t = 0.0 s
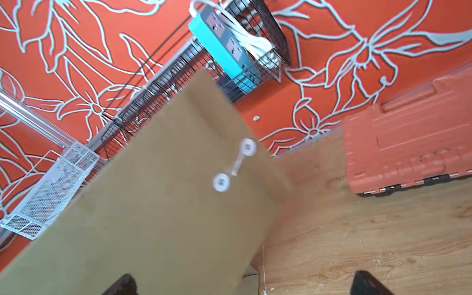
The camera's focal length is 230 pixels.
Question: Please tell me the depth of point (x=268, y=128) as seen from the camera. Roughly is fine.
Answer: 0.63m

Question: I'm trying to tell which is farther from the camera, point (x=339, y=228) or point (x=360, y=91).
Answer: point (x=360, y=91)

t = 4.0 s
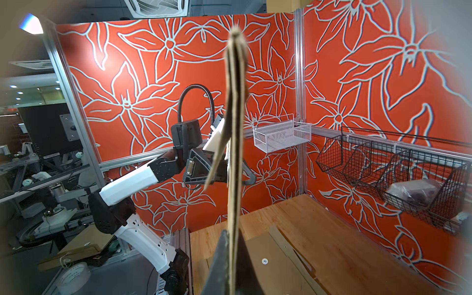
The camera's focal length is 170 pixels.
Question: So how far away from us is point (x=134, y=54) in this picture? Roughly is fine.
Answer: 0.67m

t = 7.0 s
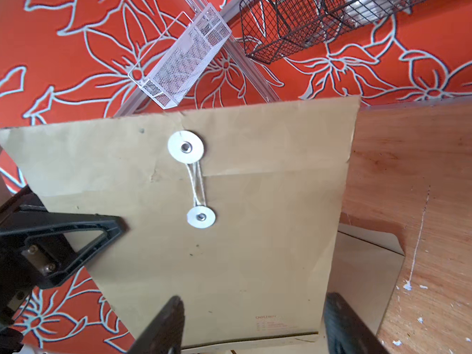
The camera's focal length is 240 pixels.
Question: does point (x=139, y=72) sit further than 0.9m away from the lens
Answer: no

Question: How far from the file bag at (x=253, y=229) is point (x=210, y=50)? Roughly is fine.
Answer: 0.56m

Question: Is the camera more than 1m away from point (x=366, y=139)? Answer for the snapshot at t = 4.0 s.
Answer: no

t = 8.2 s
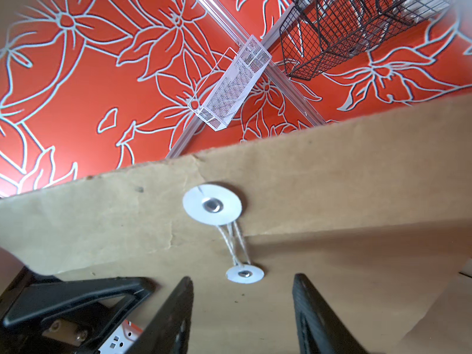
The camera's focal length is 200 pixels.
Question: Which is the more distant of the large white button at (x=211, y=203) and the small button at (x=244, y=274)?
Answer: the small button

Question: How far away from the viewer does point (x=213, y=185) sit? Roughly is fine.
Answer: 0.09m

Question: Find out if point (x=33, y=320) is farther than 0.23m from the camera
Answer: no

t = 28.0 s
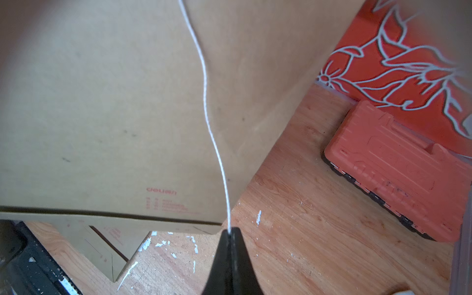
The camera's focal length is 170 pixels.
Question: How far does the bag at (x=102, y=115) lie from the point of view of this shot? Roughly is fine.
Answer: 0.09m

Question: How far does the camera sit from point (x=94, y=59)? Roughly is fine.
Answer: 0.07m

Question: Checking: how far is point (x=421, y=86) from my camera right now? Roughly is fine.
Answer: 0.41m

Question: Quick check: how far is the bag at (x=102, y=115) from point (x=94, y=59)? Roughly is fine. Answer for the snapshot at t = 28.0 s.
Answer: 0.03m

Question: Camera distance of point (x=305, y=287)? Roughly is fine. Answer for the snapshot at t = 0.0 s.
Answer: 0.37m

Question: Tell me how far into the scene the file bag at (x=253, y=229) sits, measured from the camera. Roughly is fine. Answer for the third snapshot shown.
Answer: 0.22m

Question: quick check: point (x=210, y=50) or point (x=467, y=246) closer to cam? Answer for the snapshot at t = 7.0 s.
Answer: point (x=467, y=246)

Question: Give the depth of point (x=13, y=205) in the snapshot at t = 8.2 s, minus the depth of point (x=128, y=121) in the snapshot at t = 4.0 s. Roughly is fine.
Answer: -0.60m

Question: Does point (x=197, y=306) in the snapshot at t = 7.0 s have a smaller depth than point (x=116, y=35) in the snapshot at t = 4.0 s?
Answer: yes

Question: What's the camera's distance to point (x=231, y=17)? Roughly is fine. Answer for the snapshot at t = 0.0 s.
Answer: 0.45m

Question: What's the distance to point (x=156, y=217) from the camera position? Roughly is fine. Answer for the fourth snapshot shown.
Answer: 0.11m

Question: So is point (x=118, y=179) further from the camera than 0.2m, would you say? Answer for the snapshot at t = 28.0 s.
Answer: no

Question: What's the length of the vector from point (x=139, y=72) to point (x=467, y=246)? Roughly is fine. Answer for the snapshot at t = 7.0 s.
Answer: 0.80m

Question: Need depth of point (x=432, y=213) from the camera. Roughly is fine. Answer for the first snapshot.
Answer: 0.27m

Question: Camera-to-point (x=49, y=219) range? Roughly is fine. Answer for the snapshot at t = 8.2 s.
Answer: 0.12m

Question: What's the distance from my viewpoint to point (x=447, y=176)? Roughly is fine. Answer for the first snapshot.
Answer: 0.28m

